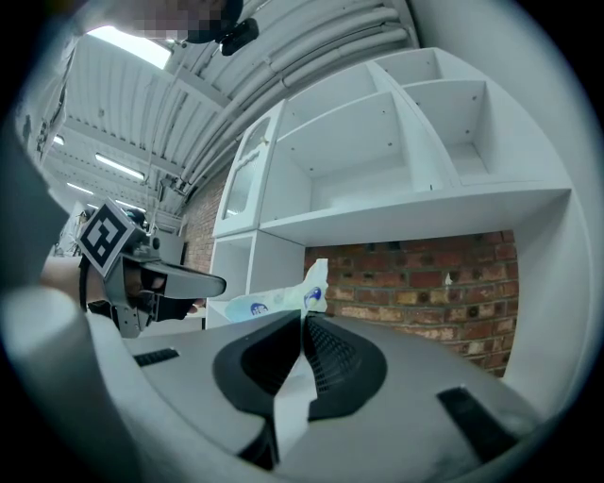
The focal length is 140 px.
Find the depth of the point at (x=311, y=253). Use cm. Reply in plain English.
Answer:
Somewhere near 59.0 centimetres.
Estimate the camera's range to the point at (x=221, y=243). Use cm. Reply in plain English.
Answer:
Looks like 50.5 centimetres.
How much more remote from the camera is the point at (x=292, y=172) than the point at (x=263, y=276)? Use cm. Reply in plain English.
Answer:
Looks like 13.5 centimetres.
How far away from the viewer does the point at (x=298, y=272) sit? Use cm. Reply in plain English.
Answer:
48.2 centimetres, roughly.
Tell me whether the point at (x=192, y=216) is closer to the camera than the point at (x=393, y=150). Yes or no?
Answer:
No
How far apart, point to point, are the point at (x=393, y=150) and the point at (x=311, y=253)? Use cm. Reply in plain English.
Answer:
My estimate is 49.5 centimetres.
